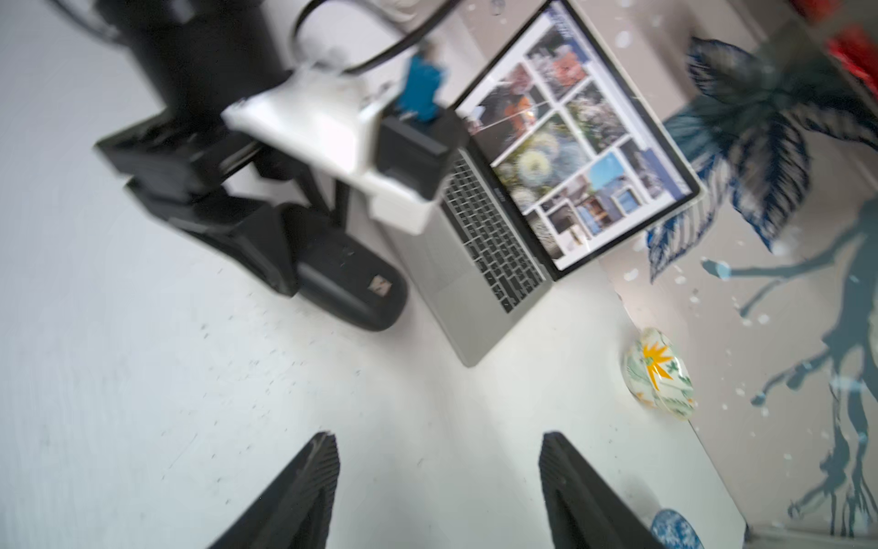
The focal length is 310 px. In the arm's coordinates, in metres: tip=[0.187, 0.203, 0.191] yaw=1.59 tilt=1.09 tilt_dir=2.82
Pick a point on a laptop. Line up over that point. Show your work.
Laptop: at (571, 170)
Where the gripper would land: (307, 454)
Error right in the picture: about 0.257 m
Error up in the picture: about 0.325 m
Picture right, in the arm's axes = (cos(yaw), sin(yaw)) = (cos(1.59), sin(1.59)) = (-0.019, 1.000)
Picture up, in the arm's axes = (-sin(yaw), cos(yaw)) = (-1.000, -0.019)
Move = error right * picture right + error up * picture up = 0.257 * (-0.019, 1.000) + 0.325 * (-1.000, -0.019) = (-0.330, 0.251) m
New position = tip + move = (0.187, 0.203) + (-0.330, 0.251) = (-0.143, 0.454) m
Distance to move = sqrt((-0.330)^2 + 0.251^2) = 0.415 m
Already lined up (within 0.02 m)? 0.415 >= 0.02, so no
